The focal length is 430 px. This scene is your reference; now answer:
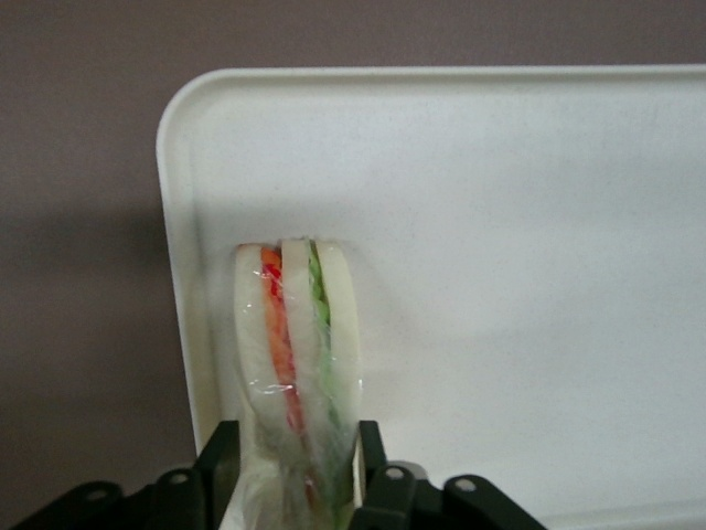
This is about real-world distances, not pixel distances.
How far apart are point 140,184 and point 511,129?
6.83 inches

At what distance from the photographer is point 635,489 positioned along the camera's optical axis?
256 mm

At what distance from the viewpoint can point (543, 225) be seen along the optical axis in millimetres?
215

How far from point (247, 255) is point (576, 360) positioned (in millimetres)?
183

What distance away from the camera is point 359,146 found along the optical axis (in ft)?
0.645

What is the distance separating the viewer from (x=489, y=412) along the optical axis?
23.3cm

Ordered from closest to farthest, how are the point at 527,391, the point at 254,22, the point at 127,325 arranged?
1. the point at 254,22
2. the point at 127,325
3. the point at 527,391

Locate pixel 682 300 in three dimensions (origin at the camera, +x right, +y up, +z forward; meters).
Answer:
(0.179, -0.017, 0.233)

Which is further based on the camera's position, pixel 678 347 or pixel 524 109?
pixel 678 347

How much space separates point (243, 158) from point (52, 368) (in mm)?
137

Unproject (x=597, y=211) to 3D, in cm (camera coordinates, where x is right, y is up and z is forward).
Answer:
(12.3, 3.0, 21.7)

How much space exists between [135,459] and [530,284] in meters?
0.223

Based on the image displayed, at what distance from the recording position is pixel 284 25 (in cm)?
18.4

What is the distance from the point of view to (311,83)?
18.9cm

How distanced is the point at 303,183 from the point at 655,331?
0.207 metres

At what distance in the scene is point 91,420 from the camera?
0.694 ft

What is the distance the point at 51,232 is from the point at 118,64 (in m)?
0.080

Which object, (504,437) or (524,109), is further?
(504,437)

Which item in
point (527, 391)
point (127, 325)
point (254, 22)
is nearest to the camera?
point (254, 22)

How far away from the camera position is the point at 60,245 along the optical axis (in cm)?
19.3

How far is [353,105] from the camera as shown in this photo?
193 millimetres

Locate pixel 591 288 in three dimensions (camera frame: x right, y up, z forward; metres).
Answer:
(0.125, -0.010, 0.225)
